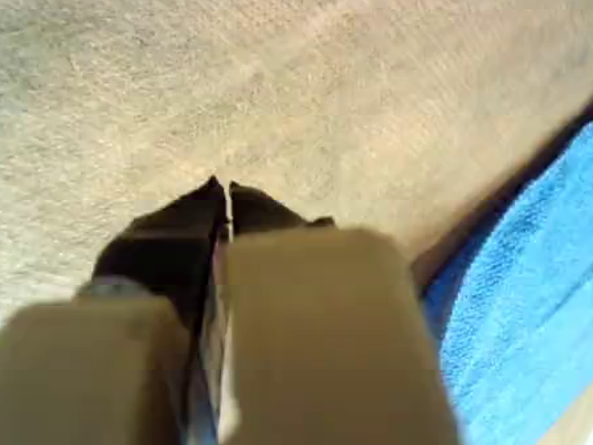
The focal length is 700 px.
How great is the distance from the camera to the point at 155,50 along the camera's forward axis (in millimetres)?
90

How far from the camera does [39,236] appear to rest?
3.63 inches

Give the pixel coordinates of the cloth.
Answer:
[584, 257]

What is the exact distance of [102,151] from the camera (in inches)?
3.63

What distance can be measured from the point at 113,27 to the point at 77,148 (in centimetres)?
1.6

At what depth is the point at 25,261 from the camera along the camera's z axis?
0.305 ft

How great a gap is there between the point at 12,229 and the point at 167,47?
0.030 meters

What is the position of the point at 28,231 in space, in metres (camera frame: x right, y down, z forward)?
(-0.034, 0.001, 0.091)

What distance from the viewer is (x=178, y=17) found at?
0.089 metres

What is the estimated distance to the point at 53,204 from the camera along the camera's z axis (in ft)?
0.299

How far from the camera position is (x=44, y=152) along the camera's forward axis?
0.086m

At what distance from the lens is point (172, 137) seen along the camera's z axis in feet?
0.325

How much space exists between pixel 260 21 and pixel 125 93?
22 millimetres

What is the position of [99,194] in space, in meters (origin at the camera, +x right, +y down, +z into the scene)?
(-0.027, -0.004, 0.095)
